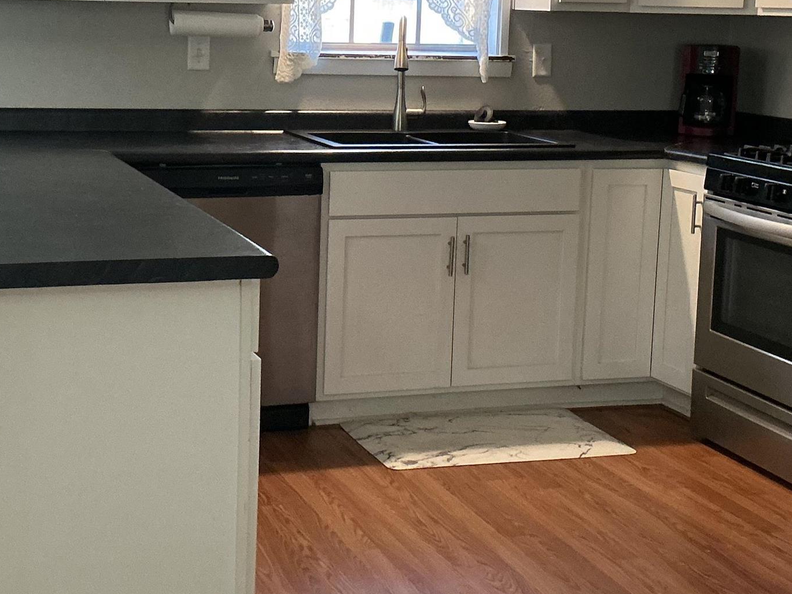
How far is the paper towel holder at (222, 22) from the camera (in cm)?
477.2
